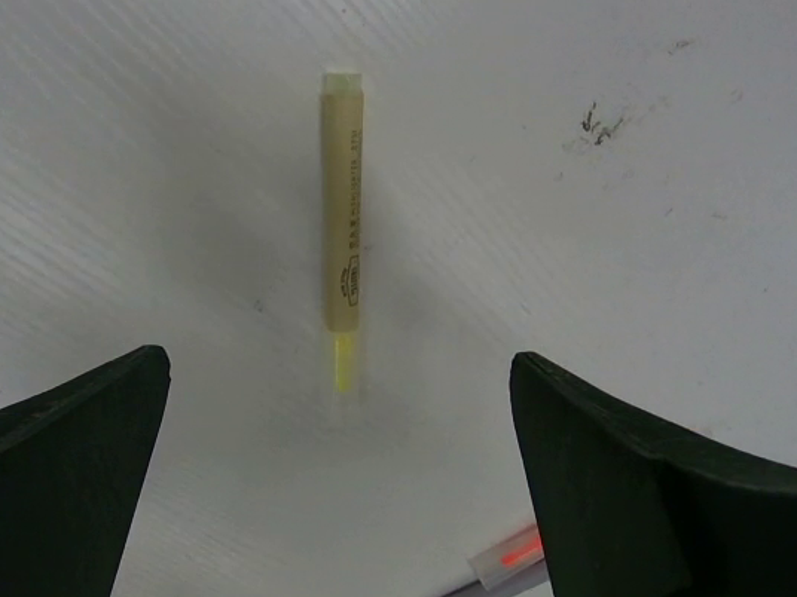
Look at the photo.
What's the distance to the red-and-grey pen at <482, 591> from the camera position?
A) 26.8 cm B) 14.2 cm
A
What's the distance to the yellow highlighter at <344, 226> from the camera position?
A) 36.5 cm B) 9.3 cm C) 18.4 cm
C
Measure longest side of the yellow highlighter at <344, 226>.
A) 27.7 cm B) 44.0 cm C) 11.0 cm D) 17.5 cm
C
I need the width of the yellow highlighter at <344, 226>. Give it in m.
0.012 m
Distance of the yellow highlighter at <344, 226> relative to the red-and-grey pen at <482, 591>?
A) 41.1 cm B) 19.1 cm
B
